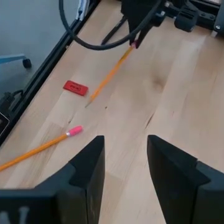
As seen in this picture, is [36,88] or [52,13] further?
[52,13]

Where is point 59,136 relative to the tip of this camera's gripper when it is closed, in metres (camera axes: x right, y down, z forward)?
(-0.108, 0.027, 0.270)

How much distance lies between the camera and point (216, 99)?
417 mm

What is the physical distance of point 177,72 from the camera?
1.455 feet

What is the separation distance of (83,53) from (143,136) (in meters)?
0.23

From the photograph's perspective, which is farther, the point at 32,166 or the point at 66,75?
the point at 66,75

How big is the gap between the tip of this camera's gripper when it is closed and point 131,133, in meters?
0.28

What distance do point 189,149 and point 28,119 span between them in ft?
1.03

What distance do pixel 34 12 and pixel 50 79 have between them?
1.55 meters

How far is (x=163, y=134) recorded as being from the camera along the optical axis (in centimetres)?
38.4

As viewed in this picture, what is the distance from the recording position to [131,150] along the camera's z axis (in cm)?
37.0

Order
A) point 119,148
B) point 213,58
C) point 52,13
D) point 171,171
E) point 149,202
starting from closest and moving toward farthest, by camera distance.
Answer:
point 171,171 → point 149,202 → point 119,148 → point 213,58 → point 52,13

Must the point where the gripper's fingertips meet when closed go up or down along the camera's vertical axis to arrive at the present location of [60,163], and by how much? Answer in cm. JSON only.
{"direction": "down", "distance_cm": 7.3}

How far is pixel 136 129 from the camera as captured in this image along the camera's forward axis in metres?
0.39

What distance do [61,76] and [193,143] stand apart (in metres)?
0.30

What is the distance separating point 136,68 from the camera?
0.45 metres

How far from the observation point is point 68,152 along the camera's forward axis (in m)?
0.37

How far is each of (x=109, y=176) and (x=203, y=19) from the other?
0.42 m

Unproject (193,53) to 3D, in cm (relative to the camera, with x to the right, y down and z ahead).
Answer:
(18.9, -13.6, 46.7)

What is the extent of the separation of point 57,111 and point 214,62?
0.36 m

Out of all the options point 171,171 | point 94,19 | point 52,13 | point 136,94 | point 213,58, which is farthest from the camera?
point 52,13

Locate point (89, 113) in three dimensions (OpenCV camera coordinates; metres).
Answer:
(-0.044, 0.003, 0.400)

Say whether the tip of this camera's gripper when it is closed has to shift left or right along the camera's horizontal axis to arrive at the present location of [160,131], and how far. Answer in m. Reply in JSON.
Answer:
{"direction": "right", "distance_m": 0.083}

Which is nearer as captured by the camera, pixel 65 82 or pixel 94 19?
pixel 65 82

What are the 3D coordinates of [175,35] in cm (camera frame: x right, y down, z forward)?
(15.5, -18.7, 49.0)

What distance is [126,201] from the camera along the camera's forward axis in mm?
334

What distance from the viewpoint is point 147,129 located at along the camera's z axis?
388 mm
